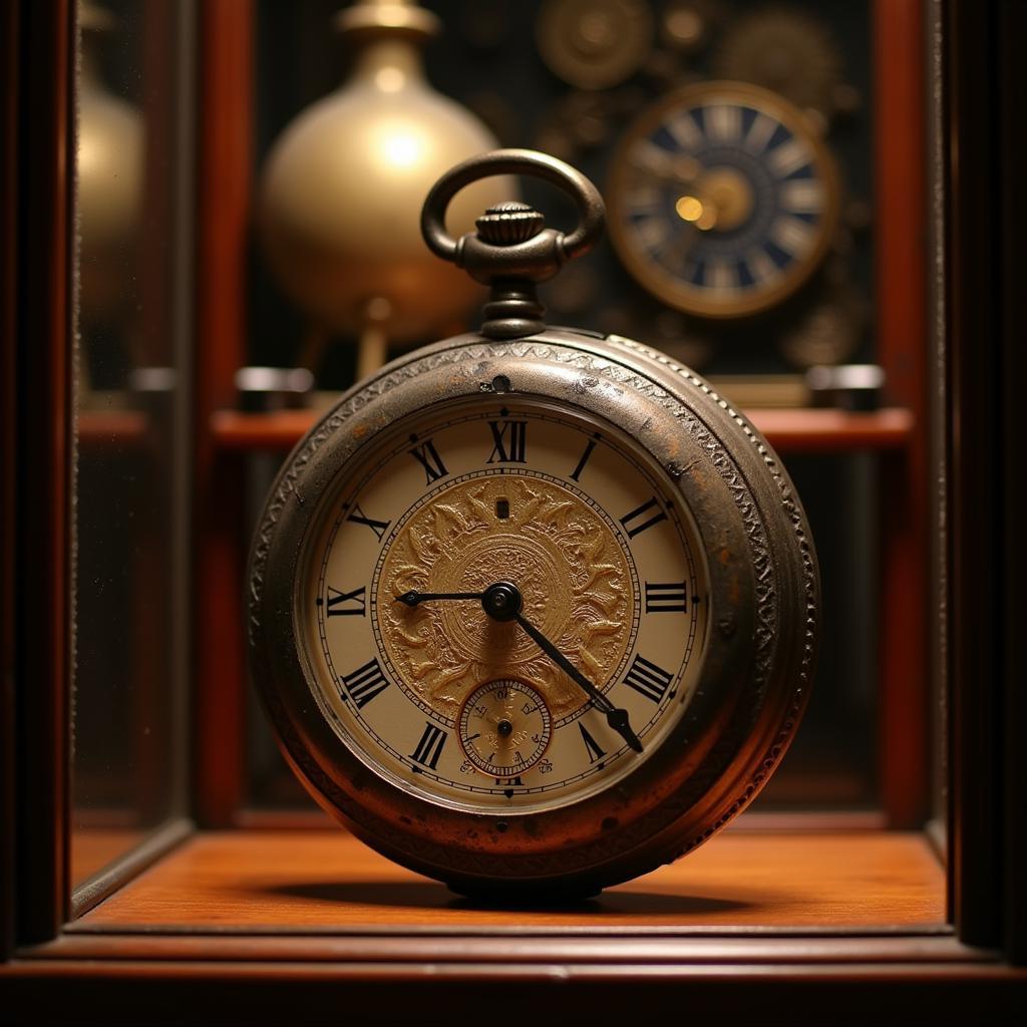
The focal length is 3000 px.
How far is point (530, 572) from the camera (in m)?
0.28
